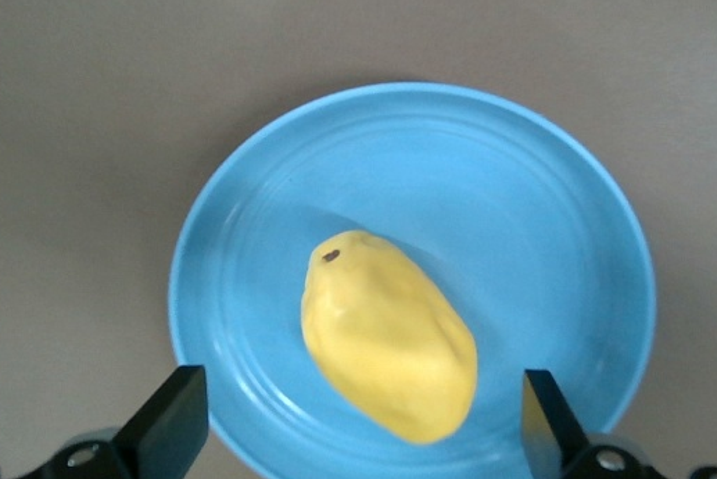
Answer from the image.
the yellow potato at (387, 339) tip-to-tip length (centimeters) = 8
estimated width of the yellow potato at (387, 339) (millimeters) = 50
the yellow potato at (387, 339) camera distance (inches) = 7
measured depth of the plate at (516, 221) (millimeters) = 224
